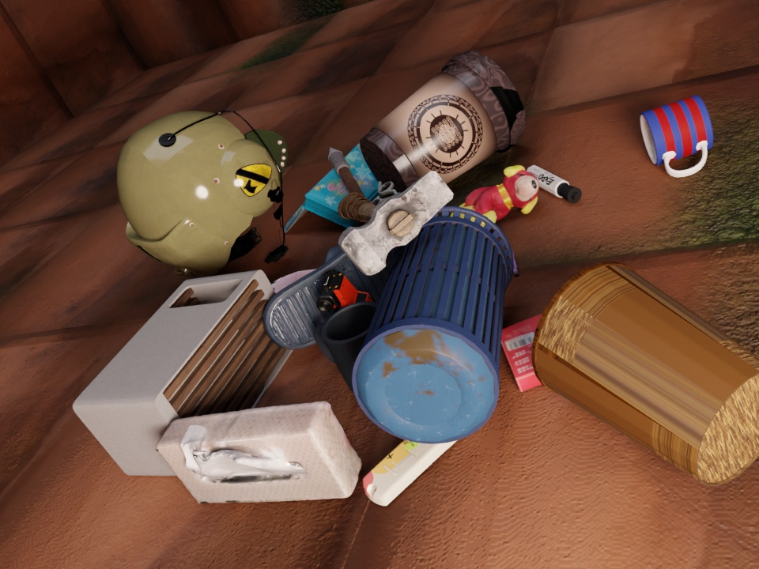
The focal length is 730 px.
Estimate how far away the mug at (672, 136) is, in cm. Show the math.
Edge pixels: (668, 104), (691, 175)
Actual size ≈ 10.1 cm
Apparent size = √((691 - 668)² + (175 - 104)²) = 75 px
Depth = focal length · actual size / apparent size = 730 · 10.1 / 75 = 98.3 cm
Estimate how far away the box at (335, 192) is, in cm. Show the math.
Edge pixels: (286, 231), (363, 156)
Actual size ≈ 18.4 cm
Apparent size = √((363 - 286)² + (231 - 156)²) = 107 px
Depth = focal length · actual size / apparent size = 730 · 18.4 / 107 = 125.5 cm
